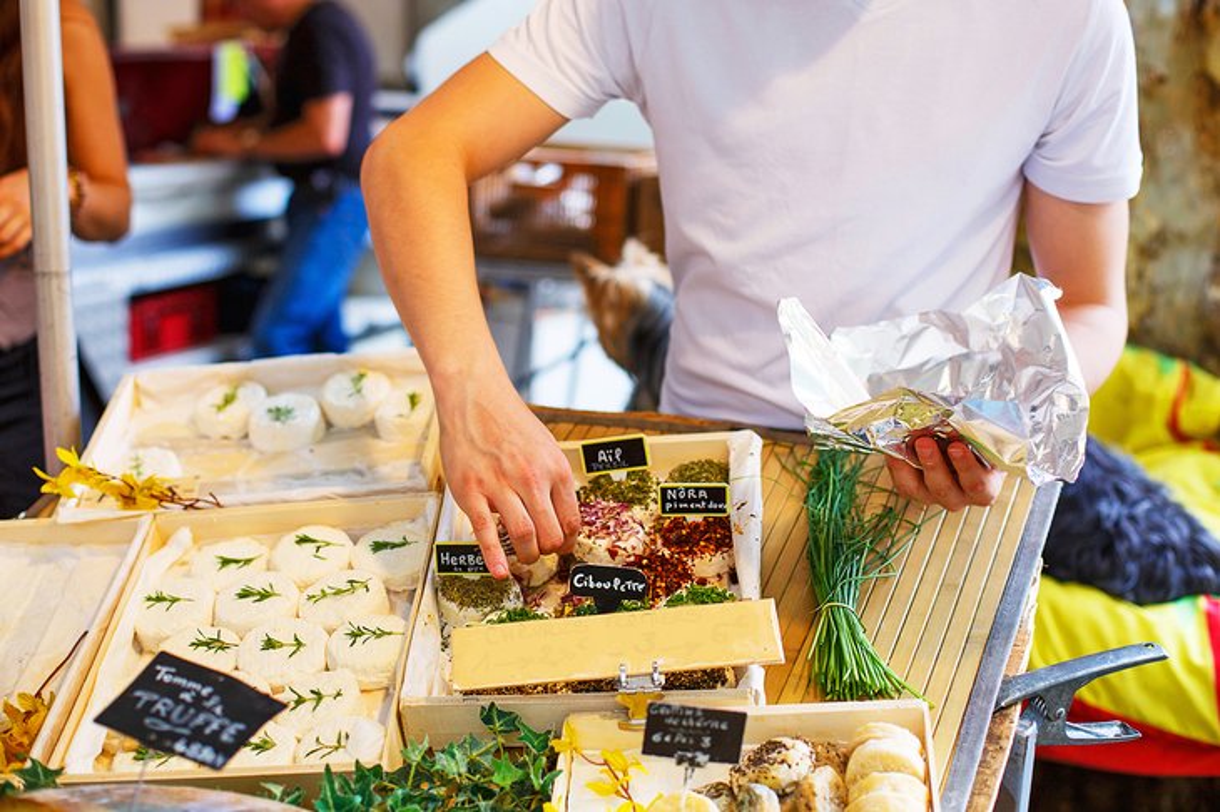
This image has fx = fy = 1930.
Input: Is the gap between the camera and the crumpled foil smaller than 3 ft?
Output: no
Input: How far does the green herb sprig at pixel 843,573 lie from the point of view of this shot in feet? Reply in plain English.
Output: As far as I can tell, the green herb sprig at pixel 843,573 is 5.2 ft from the camera.
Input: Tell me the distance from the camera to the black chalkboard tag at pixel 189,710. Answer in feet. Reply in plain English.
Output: The image puts the black chalkboard tag at pixel 189,710 at a depth of 4.4 ft.
